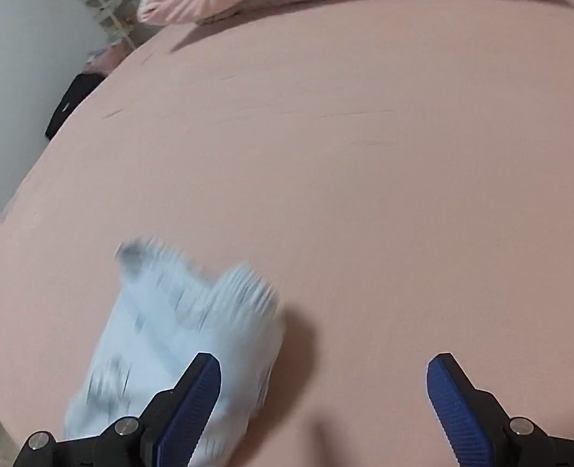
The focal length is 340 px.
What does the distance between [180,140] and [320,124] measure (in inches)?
7.87

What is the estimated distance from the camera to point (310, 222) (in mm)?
248

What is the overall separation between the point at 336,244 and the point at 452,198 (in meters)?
0.087

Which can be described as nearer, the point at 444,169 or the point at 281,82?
the point at 444,169

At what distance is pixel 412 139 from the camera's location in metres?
0.256

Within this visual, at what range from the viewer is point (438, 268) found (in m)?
0.186

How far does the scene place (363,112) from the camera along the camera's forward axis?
0.301 metres

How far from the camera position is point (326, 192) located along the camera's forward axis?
0.259m

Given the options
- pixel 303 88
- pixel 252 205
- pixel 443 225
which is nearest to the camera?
pixel 443 225

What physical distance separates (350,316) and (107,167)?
1.533ft

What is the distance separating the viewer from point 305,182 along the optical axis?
275mm

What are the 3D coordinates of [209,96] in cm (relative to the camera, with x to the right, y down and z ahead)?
(-11.8, -20.3, 46.3)

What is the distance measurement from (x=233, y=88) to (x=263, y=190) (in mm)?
234

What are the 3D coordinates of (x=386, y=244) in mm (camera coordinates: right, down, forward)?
(64, 7, 211)

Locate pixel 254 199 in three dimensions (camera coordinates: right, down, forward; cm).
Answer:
(-2.8, -3.0, 28.9)

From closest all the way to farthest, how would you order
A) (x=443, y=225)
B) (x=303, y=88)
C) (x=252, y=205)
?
(x=443, y=225)
(x=252, y=205)
(x=303, y=88)

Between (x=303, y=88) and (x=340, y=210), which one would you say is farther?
(x=303, y=88)

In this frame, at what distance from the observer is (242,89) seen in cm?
43.0

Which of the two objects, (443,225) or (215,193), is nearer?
(443,225)

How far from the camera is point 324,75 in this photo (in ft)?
1.215

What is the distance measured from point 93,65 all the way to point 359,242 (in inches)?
104.88

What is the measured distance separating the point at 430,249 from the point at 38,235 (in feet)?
2.039

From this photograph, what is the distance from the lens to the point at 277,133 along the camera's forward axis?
333 mm
